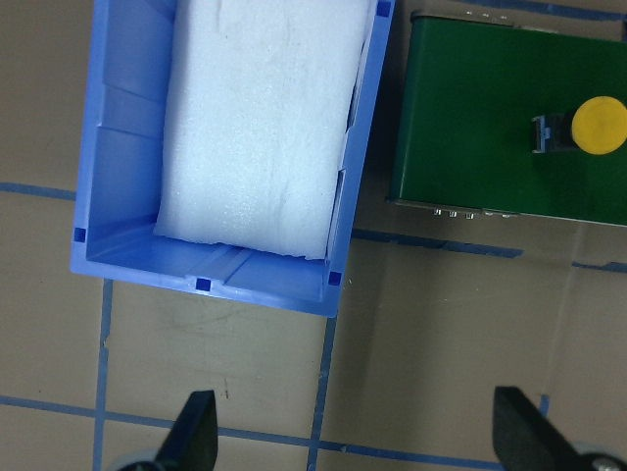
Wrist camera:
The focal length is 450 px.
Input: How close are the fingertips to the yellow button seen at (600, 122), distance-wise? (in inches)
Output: About 10.2in
